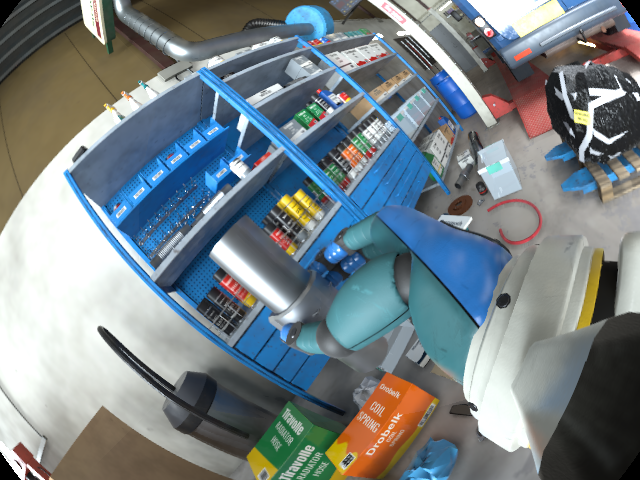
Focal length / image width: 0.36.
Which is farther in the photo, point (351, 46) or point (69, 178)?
point (351, 46)

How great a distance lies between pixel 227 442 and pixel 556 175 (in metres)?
2.503

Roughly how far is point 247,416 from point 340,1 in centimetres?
510.4

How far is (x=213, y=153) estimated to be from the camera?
55.43 inches

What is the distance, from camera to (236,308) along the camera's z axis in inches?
38.28

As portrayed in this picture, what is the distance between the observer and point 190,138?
1439mm

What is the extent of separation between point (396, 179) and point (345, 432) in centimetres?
152.8

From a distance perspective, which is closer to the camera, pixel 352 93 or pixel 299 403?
pixel 299 403

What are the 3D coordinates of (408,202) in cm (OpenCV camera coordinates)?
(63.1, -26.7, 155.3)

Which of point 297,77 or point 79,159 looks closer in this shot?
point 79,159

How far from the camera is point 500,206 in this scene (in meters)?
1.227

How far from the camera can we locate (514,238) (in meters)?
0.982

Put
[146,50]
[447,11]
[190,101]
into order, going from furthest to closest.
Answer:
[447,11] > [146,50] > [190,101]

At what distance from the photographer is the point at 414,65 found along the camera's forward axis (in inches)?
139.59

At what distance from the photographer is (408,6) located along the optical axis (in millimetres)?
5189

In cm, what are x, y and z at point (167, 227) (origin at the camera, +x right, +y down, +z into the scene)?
(-100.0, -8.2, 128.7)

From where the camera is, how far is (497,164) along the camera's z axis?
1.124 m

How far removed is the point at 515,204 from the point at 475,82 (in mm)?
5314

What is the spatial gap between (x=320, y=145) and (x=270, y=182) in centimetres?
63.3

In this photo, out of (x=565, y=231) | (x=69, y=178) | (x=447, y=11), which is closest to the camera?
(x=69, y=178)

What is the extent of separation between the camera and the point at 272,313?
0.554 ft

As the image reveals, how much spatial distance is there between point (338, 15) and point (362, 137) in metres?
3.790

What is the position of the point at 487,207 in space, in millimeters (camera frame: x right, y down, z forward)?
(1196, -232, 1340)
